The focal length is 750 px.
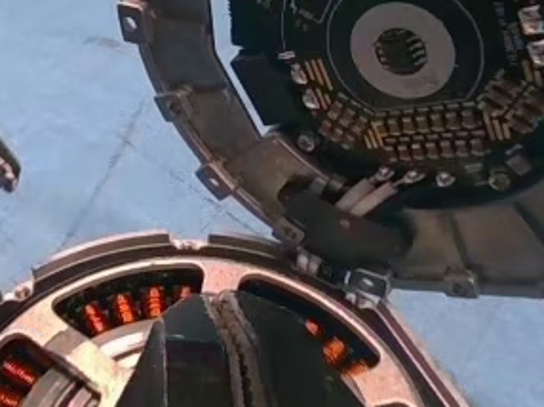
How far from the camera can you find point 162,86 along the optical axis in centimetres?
13.8

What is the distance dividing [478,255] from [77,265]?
73mm

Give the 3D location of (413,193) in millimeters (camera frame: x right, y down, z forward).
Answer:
(23, -2, 131)

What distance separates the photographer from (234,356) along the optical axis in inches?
3.14

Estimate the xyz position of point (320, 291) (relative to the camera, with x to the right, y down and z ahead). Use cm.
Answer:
(0.9, 1.7, 14.4)

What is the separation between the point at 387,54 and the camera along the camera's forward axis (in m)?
0.118

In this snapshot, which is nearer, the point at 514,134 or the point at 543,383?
the point at 514,134

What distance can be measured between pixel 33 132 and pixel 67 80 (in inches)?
1.12

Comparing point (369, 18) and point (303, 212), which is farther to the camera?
point (303, 212)

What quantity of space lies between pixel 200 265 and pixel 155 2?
0.169 ft

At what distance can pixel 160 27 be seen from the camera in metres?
0.129

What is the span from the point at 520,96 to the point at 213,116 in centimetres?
5.1

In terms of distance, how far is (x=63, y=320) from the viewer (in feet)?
0.454

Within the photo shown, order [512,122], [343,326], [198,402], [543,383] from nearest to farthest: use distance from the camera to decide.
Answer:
[198,402] → [512,122] → [343,326] → [543,383]

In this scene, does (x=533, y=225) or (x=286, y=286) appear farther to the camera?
(x=286, y=286)

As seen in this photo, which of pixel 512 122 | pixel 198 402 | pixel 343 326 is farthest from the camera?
pixel 343 326

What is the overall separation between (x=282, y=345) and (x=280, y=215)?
2.54 inches

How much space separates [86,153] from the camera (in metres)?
0.222

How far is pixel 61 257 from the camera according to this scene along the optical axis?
0.472ft

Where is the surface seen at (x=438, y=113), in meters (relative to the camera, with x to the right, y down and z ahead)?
(0.025, -0.014, 0.120)

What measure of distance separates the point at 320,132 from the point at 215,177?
0.082ft

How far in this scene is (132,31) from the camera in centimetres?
12.9

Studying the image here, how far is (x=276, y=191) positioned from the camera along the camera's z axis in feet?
0.473
